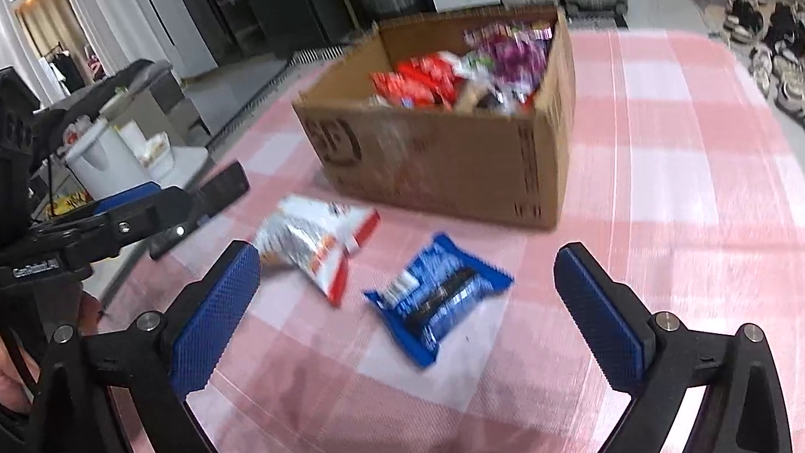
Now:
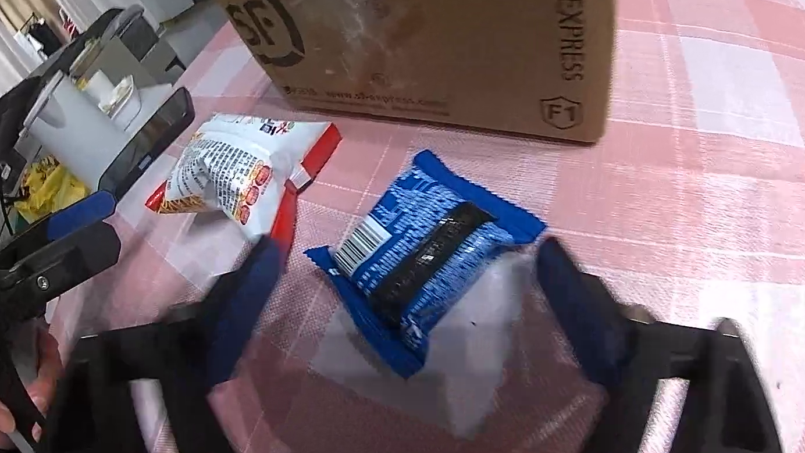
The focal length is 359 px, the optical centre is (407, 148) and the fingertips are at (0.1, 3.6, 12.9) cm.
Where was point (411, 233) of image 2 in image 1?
[432, 282]
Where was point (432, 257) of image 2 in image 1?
[443, 296]
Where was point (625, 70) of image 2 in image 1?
[582, 178]
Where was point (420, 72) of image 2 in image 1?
[439, 184]
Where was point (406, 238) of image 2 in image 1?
[428, 285]
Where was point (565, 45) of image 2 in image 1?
[527, 175]
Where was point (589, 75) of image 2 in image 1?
[543, 192]
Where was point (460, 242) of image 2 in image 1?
[461, 288]
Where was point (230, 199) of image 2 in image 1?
[306, 256]
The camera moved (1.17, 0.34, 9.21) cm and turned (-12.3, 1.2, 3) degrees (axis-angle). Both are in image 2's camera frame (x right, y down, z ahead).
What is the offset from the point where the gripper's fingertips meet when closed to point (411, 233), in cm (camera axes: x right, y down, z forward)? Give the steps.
In image 1: (432, 282)
Lens distortion: too large to triangulate
Depth ≈ 12.6 cm
Right of the camera = (x − centre x) × depth ÷ focal length = (411 − 407) × 12.6 ÷ 359 = 0.1 cm
Down from the camera = (y − centre y) × depth ÷ focal length = (233 − 148) × 12.6 ÷ 359 = 3.0 cm
From the fingertips = (right, down, depth) − fingertips = (0.1, 3.0, 12.6) − (0.1, 3.6, 12.9) = (0.0, -0.6, -0.3) cm
Is that point where the fingertips would close? yes
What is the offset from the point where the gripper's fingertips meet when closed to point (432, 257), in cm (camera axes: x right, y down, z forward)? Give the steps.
In image 1: (443, 296)
Lens distortion: too large to triangulate
Depth ≈ 11.8 cm
Right of the camera = (x − centre x) × depth ÷ focal length = (432 − 407) × 11.8 ÷ 359 = 0.8 cm
Down from the camera = (y − centre y) × depth ÷ focal length = (257 − 148) × 11.8 ÷ 359 = 3.6 cm
From the fingertips = (right, down, depth) − fingertips = (0.8, 3.6, 11.8) − (0.1, 3.6, 12.9) = (0.7, 0.0, -1.1) cm
Is that point where the fingertips would close? yes
